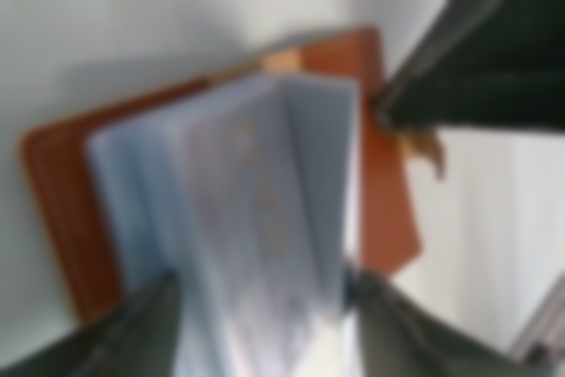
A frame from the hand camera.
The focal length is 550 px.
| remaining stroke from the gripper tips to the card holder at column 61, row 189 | 0.9 cm |
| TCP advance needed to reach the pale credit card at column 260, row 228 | 1.4 cm |
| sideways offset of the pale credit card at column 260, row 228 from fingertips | 0.2 cm left |
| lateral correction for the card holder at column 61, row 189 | 5.0 cm left |
